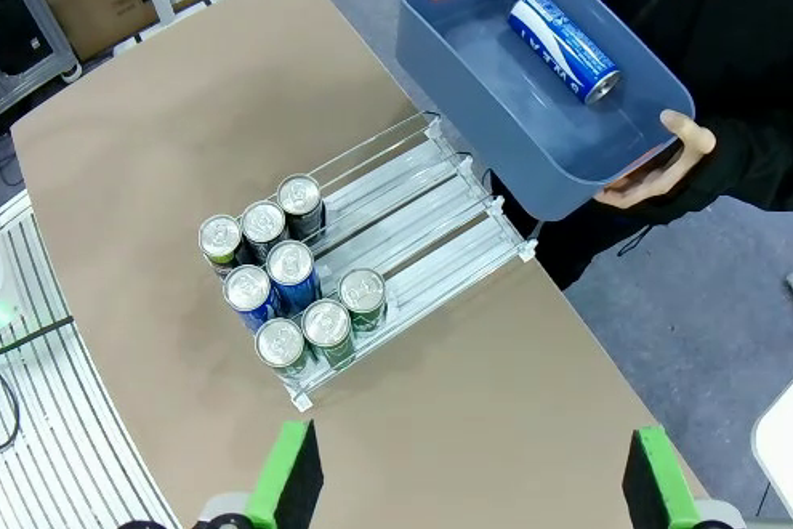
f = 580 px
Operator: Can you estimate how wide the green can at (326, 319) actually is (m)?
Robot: about 0.051 metres
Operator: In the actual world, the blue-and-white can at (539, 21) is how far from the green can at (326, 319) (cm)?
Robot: about 39.5 centimetres
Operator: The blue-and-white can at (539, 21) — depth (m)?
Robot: about 0.583 metres
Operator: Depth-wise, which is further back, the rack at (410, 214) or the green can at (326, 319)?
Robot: the rack
